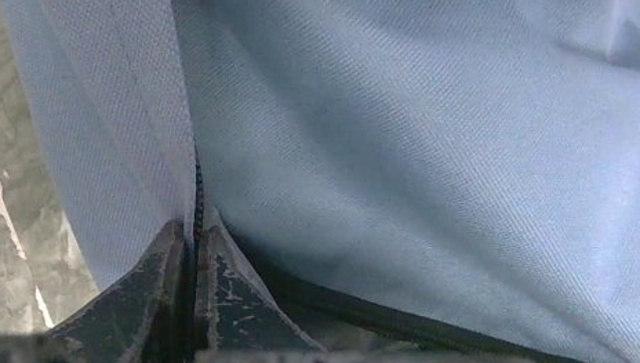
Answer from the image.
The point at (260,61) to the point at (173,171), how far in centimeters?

From the point at (260,61) to the point at (173,171) it is 6.4 centimetres.

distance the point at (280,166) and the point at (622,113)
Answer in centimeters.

The vector from the point at (280,166) to the point at (622,113) has a length of 12.1 centimetres.

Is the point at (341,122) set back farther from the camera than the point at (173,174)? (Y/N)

Y

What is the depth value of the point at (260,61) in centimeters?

By my estimate, the point at (260,61) is 18.9 centimetres from the camera.

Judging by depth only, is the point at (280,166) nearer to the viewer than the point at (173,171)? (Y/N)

N

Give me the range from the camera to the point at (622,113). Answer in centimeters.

In this image, the depth of the point at (622,113) is roughly 22.2 centimetres.

